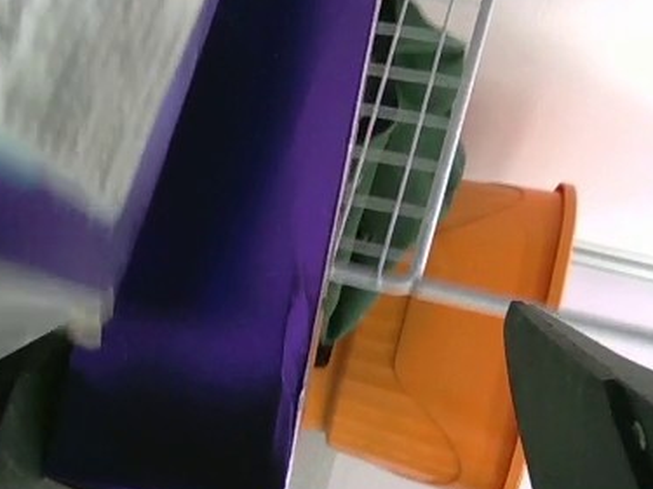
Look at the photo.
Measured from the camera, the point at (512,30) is 47.9 cm away.
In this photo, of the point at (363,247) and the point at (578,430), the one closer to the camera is the point at (578,430).
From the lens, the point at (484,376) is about 49.2 cm away.
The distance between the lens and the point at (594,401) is 10.2 cm.
